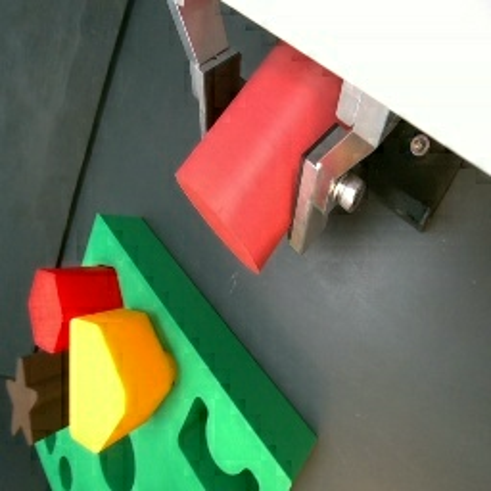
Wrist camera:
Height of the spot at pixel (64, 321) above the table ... 3.9 inches.
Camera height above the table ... 8.5 inches.
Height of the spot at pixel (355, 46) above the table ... 5.6 inches.
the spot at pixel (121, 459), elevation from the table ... 1.2 inches.
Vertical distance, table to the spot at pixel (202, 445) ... 1.3 inches.
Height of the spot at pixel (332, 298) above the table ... 0.0 inches.
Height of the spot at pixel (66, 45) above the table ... 1.6 inches.
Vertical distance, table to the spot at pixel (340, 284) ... 0.0 inches.
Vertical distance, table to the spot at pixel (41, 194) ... 1.3 inches.
